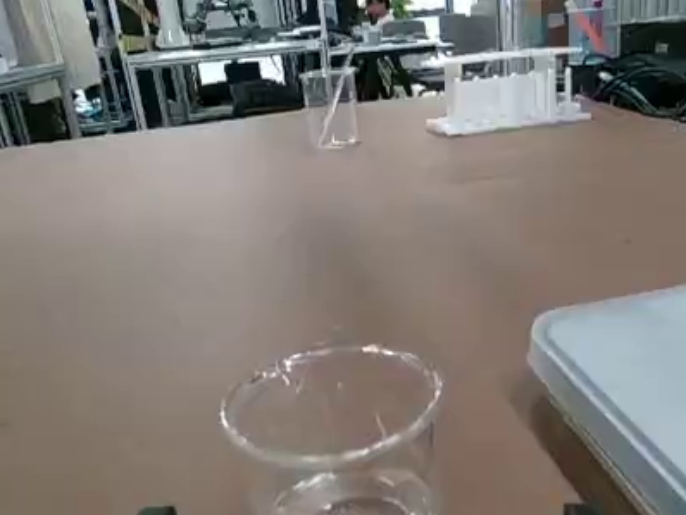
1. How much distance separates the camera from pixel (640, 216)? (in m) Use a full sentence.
Measured from the camera, pixel (640, 216) is 0.501 metres away.
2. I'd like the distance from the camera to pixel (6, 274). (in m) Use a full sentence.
Measured from the camera, pixel (6, 274) is 0.546 metres away.
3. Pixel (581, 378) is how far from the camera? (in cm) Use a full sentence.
Pixel (581, 378) appears at a camera distance of 23.2 centimetres.
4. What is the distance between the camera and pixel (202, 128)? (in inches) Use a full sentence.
Pixel (202, 128) appears at a camera distance of 48.2 inches.
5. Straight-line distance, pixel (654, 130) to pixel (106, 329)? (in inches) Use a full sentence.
Pixel (654, 130) and pixel (106, 329) are 27.4 inches apart.
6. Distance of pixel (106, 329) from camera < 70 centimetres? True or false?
true
